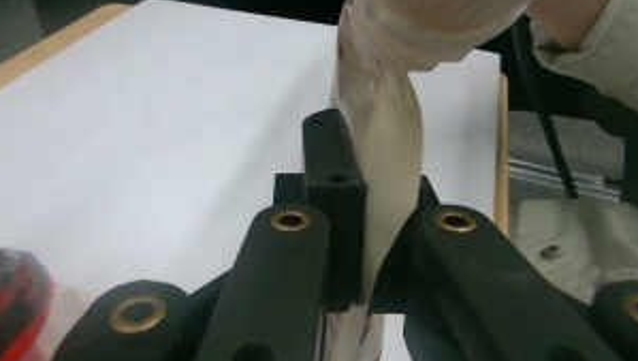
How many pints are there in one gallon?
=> Eight pints.
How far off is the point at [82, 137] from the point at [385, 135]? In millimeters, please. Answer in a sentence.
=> A straight line from the point at [385, 135] to the point at [82, 137] would be 412 mm long.
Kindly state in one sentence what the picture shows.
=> The picture shows a gloved hand and a black mechanical gripper both holding a pale, flexible item over a white surface.
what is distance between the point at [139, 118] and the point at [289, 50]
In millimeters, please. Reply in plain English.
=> Straight-line distance, the point at [139, 118] to the point at [289, 50]: 209 mm.
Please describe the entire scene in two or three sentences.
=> A black gripper with brass-coloured rings at its joints holds a pale, flexible item between its jaws, while a hand in a translucent glove grasps the item from above. Behind them lies a white surface with a light wooden edge. A red and black object is partly visible at the lower left, and a pale item with a dark marking is at the right.
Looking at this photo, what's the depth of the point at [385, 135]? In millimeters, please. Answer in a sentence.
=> The depth at the point at [385, 135] is 88 mm.
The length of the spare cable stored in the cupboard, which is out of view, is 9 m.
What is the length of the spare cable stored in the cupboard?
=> The spare cable is 9 m long.
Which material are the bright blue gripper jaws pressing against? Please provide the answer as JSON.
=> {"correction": "The gripper jaws are black, not bright blue.", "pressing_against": "a pale, flexible item"}
